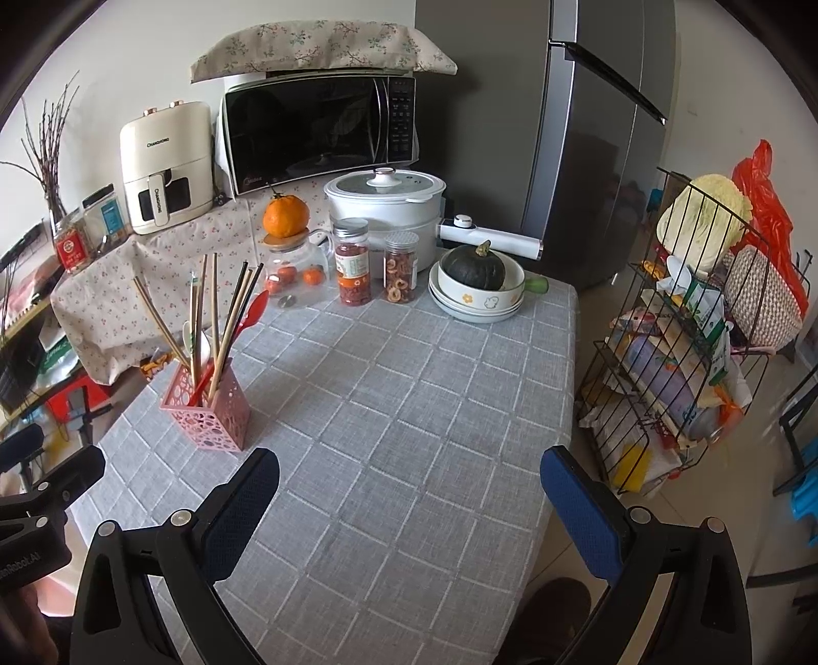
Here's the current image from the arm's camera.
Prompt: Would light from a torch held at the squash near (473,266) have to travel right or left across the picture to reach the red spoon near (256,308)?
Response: left

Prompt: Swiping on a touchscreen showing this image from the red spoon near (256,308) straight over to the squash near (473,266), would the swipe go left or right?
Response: right

